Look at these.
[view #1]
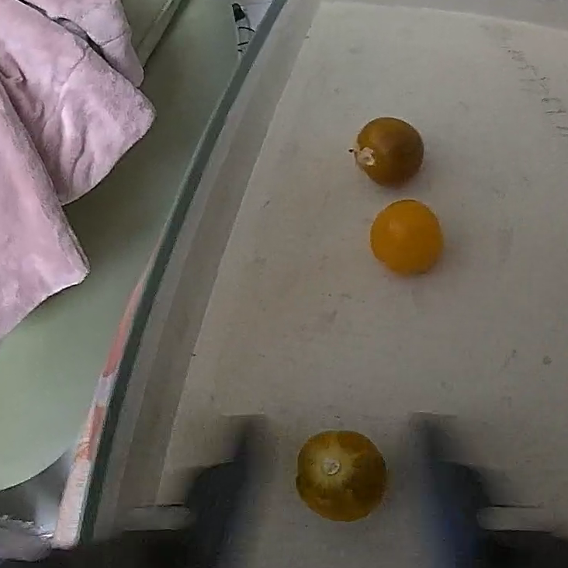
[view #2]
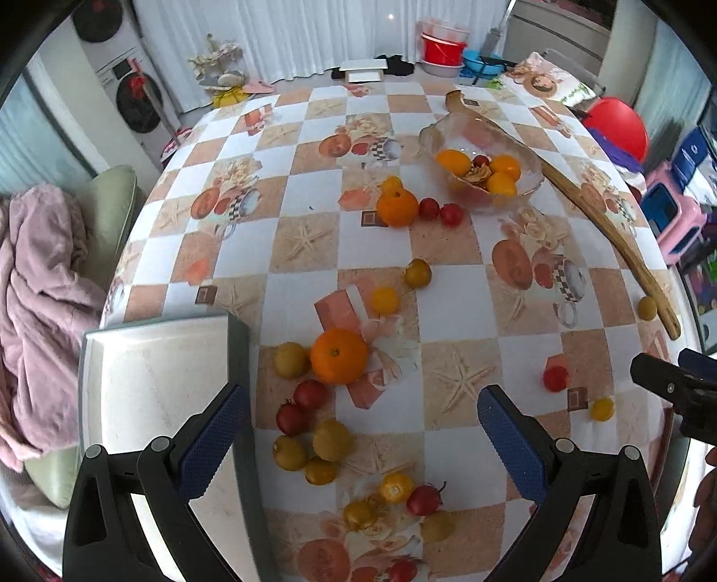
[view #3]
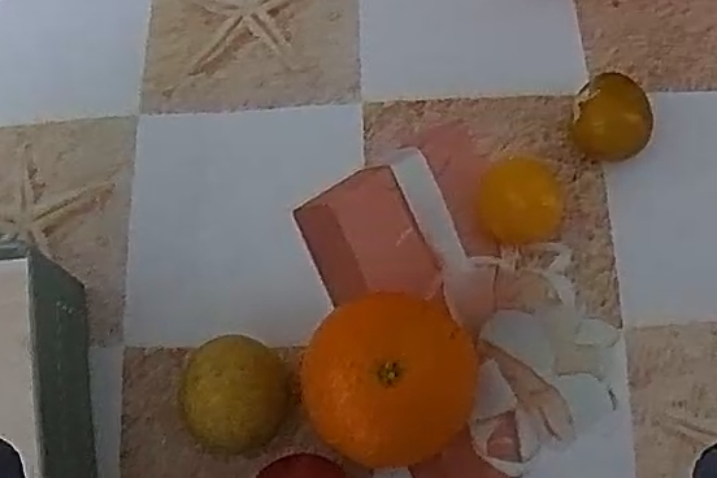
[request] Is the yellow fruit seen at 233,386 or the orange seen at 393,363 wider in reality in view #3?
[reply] orange
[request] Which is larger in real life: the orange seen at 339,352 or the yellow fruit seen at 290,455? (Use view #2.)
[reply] orange
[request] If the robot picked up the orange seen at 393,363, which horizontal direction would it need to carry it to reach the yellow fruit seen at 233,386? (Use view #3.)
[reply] left
